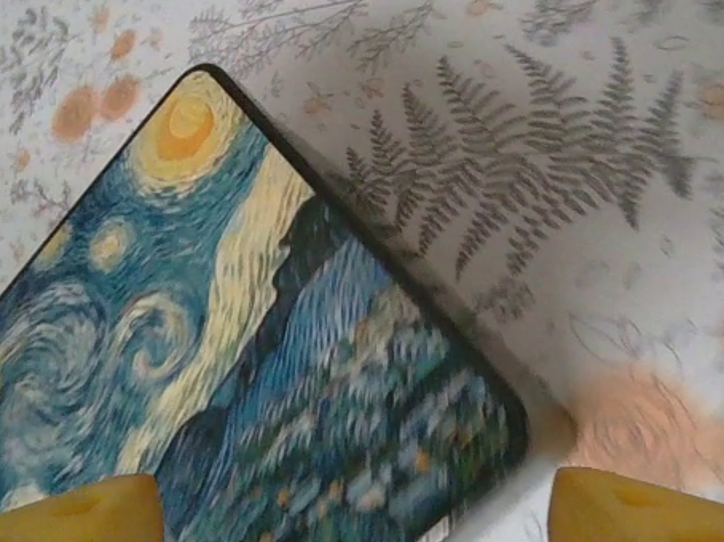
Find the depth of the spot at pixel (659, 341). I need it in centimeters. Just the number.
21.3
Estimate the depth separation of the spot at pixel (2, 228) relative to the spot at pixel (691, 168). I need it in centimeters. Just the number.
18.5
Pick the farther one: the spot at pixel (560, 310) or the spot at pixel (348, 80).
spot at pixel (348, 80)
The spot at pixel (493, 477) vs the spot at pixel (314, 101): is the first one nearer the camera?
yes
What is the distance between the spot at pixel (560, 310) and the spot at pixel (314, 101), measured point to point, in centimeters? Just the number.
15.7
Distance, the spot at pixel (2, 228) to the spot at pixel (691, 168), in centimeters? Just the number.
40.0
